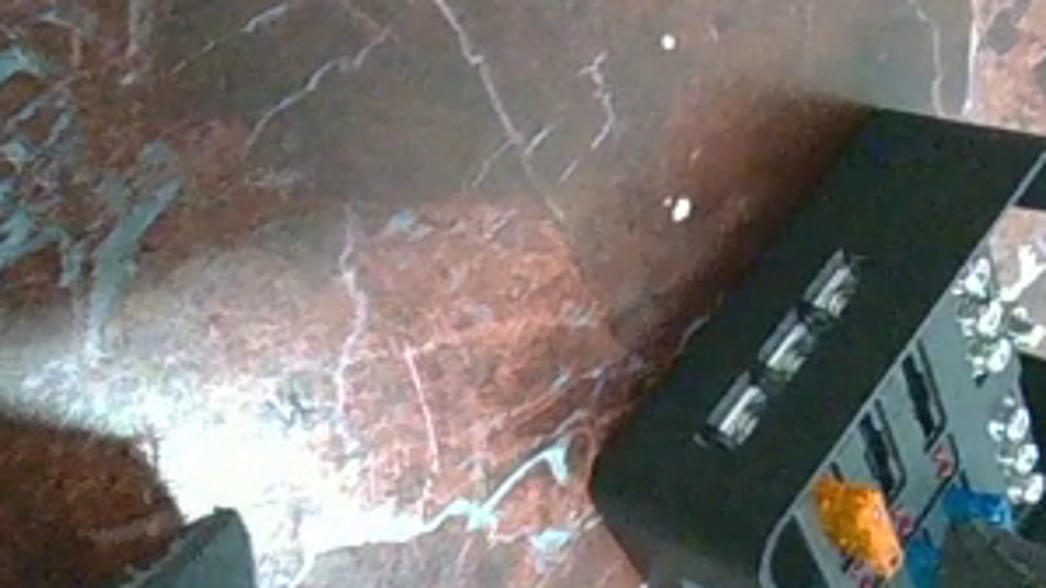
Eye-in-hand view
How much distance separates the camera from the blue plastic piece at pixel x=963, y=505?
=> Approximately 232 mm.
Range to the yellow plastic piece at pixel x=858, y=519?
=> Approximately 198 mm.
